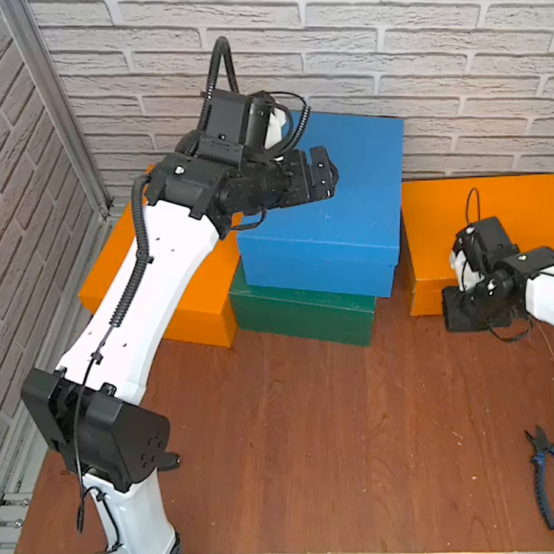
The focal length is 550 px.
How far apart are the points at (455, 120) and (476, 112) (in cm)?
4.3
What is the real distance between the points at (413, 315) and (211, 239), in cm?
59.7
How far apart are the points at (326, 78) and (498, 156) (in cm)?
41.6
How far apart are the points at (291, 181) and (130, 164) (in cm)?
64.3
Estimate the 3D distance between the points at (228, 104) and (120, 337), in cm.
25.5
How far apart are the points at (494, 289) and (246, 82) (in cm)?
63.7
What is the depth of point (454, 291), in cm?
84.3
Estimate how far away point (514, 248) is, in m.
0.743
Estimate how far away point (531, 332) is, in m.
0.738
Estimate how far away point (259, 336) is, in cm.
102.0
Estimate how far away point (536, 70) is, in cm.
103.0
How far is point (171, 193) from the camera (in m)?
0.533
